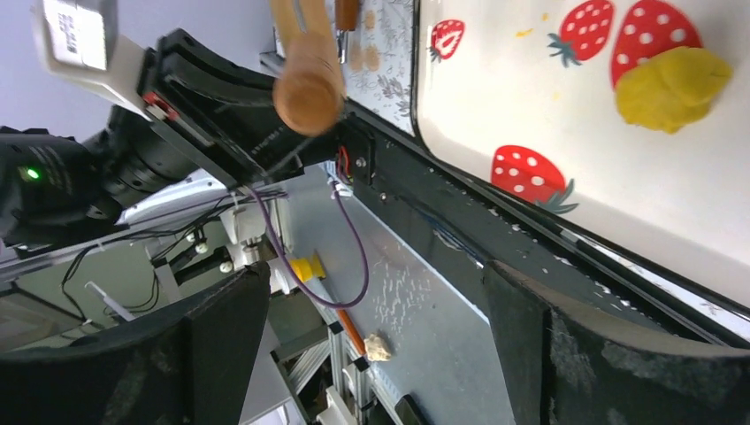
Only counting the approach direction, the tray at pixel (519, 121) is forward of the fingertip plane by 16.4 cm.
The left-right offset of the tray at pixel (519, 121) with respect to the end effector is 11.0 cm right.
